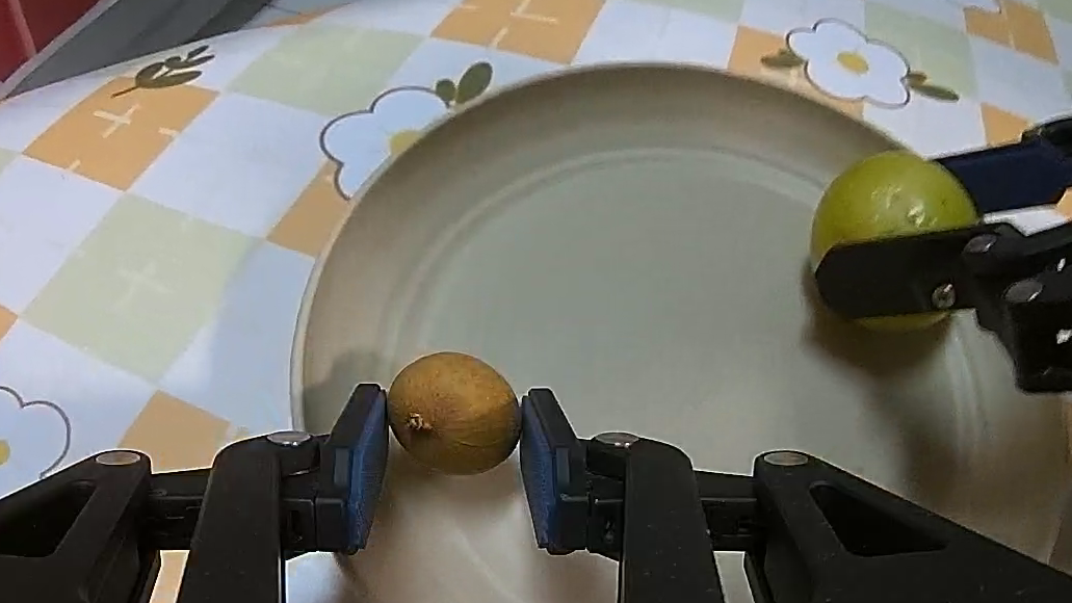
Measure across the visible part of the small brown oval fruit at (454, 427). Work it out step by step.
True size: about 2.5 cm
Edges: (450, 352), (458, 474)
Apparent size = sqrt((458 - 450)^2 + (474 - 352)^2) = 122 px
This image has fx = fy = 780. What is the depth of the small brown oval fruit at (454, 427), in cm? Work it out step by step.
Depth = focal length * true size / apparent size = 780 * 2.5 / 122 = 16.0 cm
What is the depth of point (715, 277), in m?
0.208
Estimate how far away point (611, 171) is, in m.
0.228
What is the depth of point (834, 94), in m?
0.267
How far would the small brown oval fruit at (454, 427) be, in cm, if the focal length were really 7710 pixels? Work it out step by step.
Depth = focal length * true size / apparent size = 7710 * 2.5 / 122 = 158.0 cm
